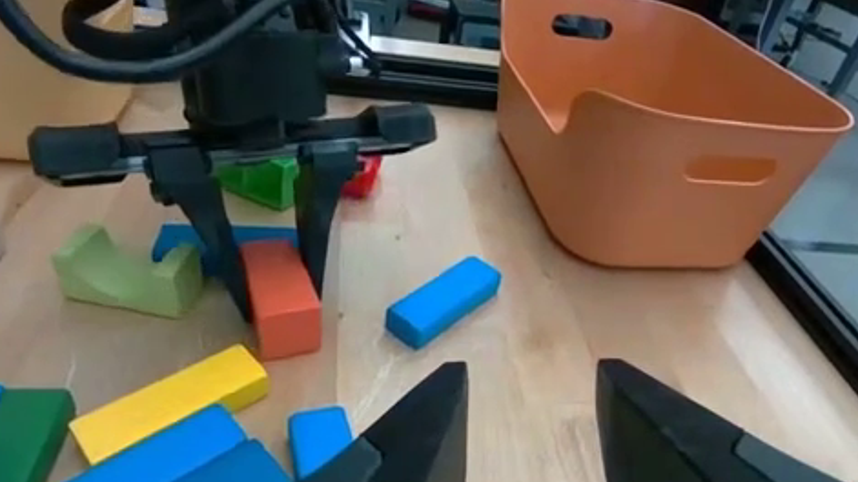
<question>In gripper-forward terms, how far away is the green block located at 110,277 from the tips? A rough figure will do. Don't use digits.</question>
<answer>Seven inches.</answer>
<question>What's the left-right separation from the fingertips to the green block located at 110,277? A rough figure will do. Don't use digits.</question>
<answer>Eight inches to the left.</answer>
